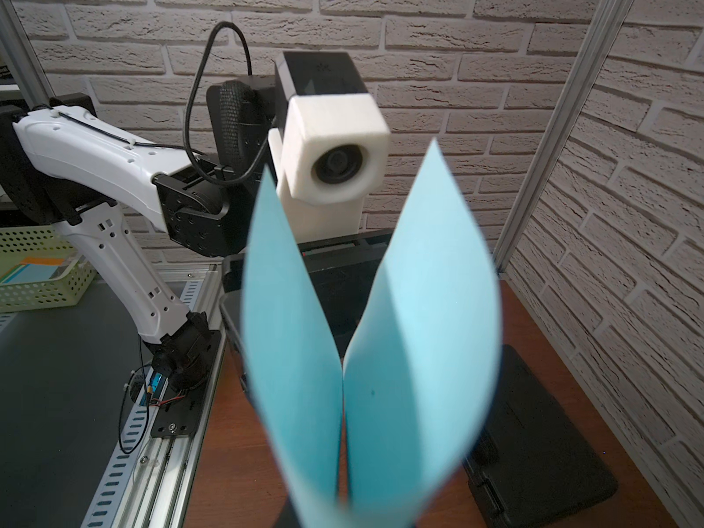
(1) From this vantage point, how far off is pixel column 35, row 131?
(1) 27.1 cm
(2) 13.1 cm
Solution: (1) 27.1 cm
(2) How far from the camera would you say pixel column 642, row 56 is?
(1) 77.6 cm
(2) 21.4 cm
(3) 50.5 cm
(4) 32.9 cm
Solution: (3) 50.5 cm
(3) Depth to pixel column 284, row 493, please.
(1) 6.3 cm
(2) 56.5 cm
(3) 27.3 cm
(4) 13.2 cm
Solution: (1) 6.3 cm
